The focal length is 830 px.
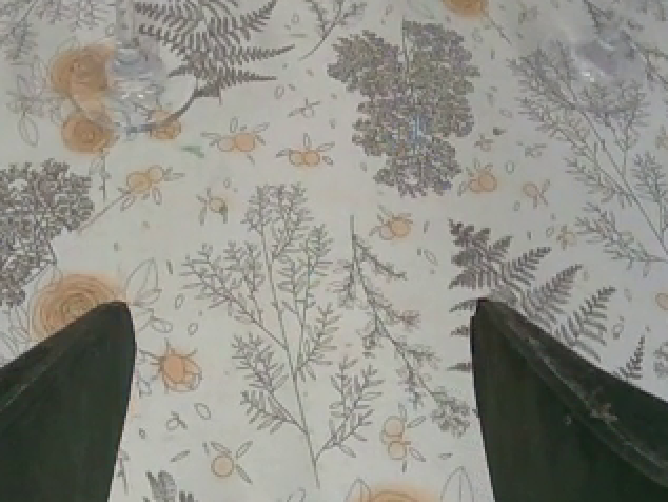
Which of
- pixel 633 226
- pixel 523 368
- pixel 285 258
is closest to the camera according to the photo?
pixel 523 368

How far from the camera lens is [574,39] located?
512 mm

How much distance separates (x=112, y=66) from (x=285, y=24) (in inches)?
4.29

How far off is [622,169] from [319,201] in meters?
0.175

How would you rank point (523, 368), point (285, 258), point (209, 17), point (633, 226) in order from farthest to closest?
point (209, 17) > point (633, 226) > point (285, 258) > point (523, 368)

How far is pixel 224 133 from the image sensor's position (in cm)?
44.3

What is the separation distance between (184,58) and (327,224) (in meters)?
0.134

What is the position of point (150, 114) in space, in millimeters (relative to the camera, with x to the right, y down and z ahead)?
(-99, -73, 441)

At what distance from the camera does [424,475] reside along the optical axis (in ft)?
1.194

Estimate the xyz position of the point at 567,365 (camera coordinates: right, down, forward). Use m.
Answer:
(0.031, 0.015, 0.111)

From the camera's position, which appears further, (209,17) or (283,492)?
(209,17)

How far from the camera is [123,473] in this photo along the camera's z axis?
1.137ft

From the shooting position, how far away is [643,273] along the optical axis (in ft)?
1.425

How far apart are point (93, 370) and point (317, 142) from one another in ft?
1.103

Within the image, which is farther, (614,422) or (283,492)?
(283,492)

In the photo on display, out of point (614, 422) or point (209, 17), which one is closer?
point (614, 422)

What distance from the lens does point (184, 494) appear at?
34.6cm

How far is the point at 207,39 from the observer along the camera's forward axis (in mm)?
476

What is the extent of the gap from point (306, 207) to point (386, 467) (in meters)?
0.137

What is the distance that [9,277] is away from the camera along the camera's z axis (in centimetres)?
38.3

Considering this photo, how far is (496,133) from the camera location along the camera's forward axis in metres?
0.469

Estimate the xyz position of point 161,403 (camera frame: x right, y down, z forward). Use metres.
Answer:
(-0.076, 0.067, 0.363)

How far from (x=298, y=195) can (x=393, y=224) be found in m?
0.051
